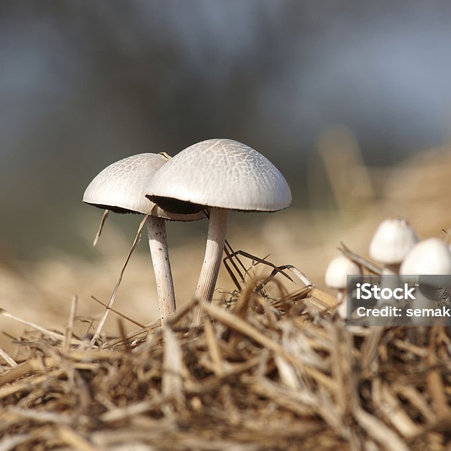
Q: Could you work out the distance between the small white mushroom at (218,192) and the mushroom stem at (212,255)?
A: 5.0 centimetres
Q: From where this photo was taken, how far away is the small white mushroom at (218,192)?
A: 31.0 centimetres
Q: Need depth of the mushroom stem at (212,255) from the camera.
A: 35.2 centimetres
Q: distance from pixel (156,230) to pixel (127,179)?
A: 3.7 centimetres
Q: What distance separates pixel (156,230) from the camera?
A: 37.1 centimetres
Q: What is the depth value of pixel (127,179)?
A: 34.3 centimetres
